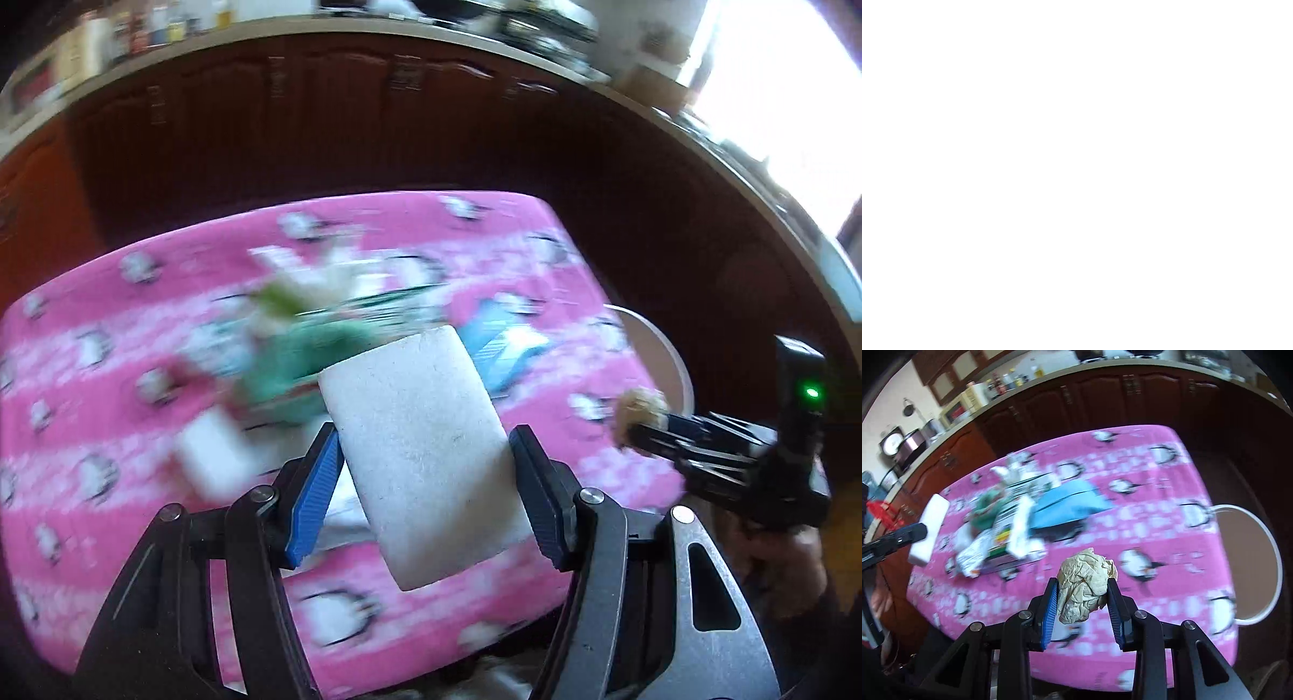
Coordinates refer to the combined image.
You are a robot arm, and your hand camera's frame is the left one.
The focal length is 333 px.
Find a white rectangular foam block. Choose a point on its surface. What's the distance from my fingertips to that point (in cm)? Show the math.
Where the fingertips would meet: pixel (425, 439), depth ≈ 13.1 cm
White rectangular foam block: pixel (423, 452), depth ≈ 10.9 cm
Ahead = object depth − fingertip depth = 10.9 − 13.1 = -2.2 cm
Right of the fingertips ≈ -0.1 cm
Down from the fingertips ≈ -0.1 cm
Total distance = √(ahead² + right² + down²) = √((-2.2)² + (-0.1)² + (-0.1)²) = 2.2 cm
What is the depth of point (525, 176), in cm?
139.3
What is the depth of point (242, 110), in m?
0.715
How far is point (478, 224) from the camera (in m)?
0.391
